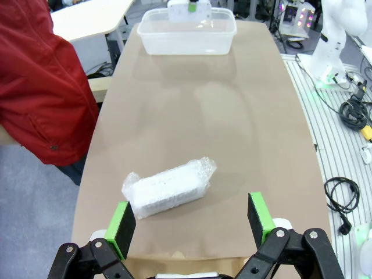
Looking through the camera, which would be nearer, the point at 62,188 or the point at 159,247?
the point at 159,247

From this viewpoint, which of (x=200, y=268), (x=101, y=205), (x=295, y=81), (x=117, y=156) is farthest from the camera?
(x=295, y=81)

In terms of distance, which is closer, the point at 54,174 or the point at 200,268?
the point at 200,268

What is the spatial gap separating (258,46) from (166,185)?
63.7 centimetres

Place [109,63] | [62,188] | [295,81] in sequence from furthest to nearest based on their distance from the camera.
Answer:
[109,63] → [62,188] → [295,81]

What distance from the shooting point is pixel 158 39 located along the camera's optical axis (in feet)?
2.05

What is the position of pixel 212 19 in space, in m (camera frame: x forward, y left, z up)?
(0.714, -0.092, 0.476)

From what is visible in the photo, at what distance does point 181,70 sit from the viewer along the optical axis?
0.66 metres

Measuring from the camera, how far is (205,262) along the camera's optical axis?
1.238 ft

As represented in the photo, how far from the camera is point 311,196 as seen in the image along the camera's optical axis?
43.0 centimetres

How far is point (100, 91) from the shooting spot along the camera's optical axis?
1.59 metres

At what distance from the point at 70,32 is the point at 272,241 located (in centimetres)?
121.7

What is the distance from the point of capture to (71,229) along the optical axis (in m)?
1.27

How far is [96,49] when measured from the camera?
7.382ft

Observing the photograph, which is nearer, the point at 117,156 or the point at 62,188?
the point at 117,156

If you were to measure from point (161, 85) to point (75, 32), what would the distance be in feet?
2.29

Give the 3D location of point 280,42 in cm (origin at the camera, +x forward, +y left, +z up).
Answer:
(226.9, -115.1, 126.1)

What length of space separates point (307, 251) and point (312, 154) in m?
0.48

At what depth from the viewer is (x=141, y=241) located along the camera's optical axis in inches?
15.85

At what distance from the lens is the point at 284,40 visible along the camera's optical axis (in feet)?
7.68

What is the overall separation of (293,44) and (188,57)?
2353mm

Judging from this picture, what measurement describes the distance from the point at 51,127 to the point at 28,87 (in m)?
0.15

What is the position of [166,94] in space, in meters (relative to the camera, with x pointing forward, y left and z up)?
(0.603, 0.063, 0.142)
